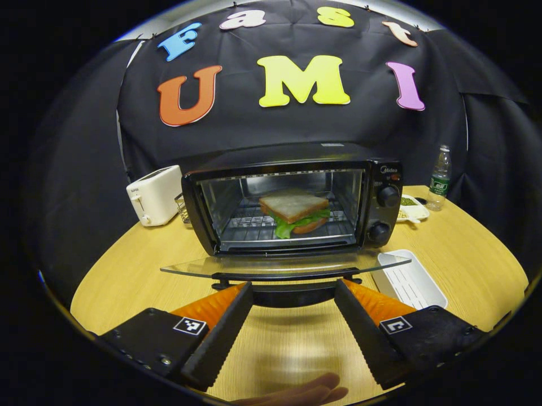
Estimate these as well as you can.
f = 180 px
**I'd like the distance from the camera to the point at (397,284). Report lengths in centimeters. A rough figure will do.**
20 centimeters or so.

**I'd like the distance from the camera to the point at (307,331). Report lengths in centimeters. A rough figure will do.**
17 centimeters or so.

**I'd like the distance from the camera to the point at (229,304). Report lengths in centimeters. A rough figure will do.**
10 centimeters or so.

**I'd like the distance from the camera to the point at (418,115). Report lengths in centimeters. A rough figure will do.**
51 centimeters or so.

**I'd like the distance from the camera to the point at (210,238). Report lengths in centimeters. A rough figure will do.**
29 centimeters or so.

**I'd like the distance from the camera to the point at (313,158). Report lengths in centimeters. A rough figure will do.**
23 centimeters or so.

